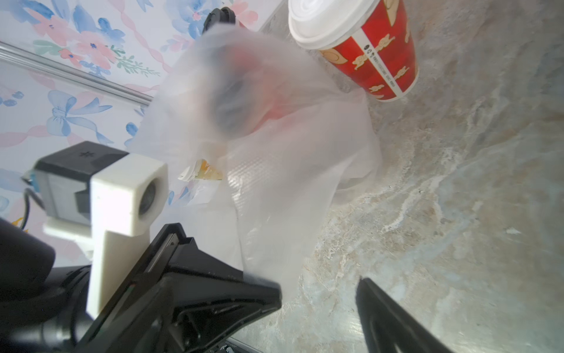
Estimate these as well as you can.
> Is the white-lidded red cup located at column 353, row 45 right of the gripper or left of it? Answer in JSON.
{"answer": "right"}
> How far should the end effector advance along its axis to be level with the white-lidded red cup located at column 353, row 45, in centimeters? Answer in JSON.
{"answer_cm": 14.2}
